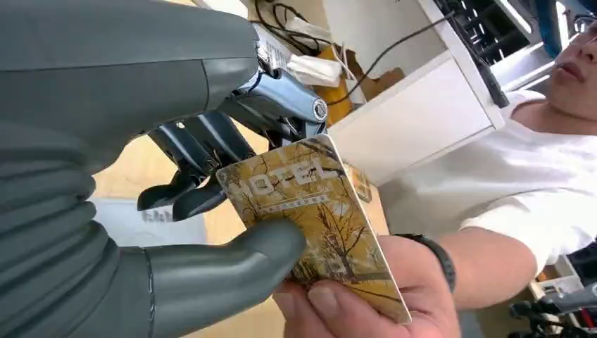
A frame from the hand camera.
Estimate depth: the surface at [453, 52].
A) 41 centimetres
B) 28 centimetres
A)
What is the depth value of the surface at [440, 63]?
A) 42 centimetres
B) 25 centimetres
A)
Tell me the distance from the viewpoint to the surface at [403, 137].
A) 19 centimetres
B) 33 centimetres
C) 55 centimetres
C)
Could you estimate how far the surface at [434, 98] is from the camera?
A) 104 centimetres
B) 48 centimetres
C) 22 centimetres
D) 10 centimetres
B)
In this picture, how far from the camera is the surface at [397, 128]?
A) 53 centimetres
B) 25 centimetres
A)
